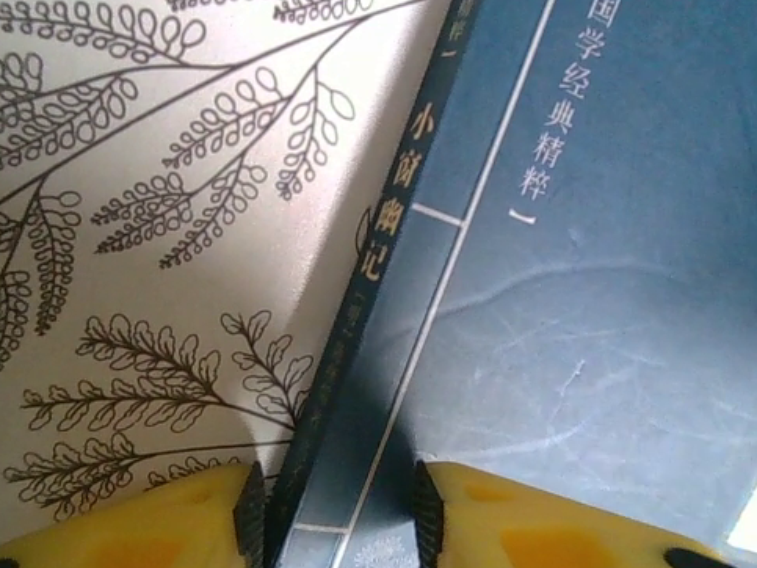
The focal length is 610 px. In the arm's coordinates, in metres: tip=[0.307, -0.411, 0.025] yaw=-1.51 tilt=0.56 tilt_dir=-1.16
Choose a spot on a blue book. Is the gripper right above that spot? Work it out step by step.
Blue book: pixel (583, 311)
Where the gripper would land: (341, 489)
Error right in the picture: about 0.042 m
Error up in the picture: about 0.024 m
Picture right, in the arm's axes = (cos(yaw), sin(yaw)) = (cos(-1.51), sin(-1.51)) = (0.061, -0.998)
Picture up, in the arm's axes = (-sin(yaw), cos(yaw)) = (0.998, 0.061)
Move = error right * picture right + error up * picture up = 0.042 * (0.061, -0.998) + 0.024 * (0.998, 0.061) = (0.027, -0.040) m
Goal = tip + move = (0.307, -0.411) + (0.027, -0.040) = (0.334, -0.451) m
Distance to move = sqrt(0.027^2 + (-0.040)^2) = 0.048 m
Lined up (within 0.02 m)? 0.048 >= 0.02, so no
